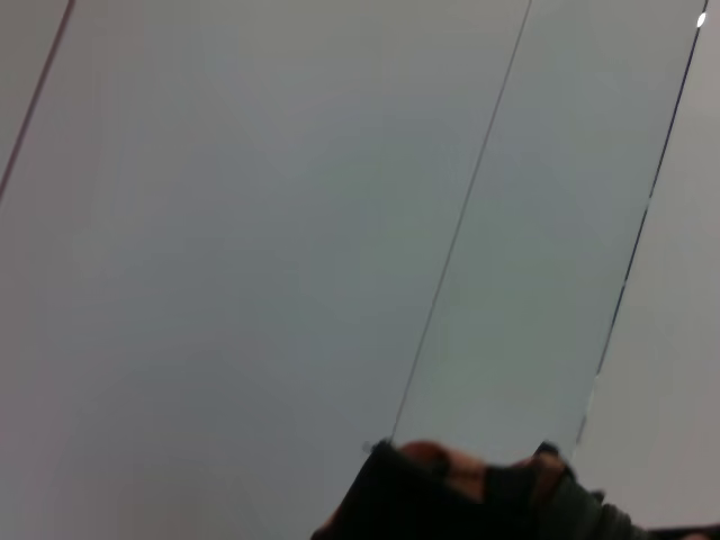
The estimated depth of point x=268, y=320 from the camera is 21.4 in.
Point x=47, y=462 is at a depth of 17.7 in.
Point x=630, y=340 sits 36.1 in from the camera.
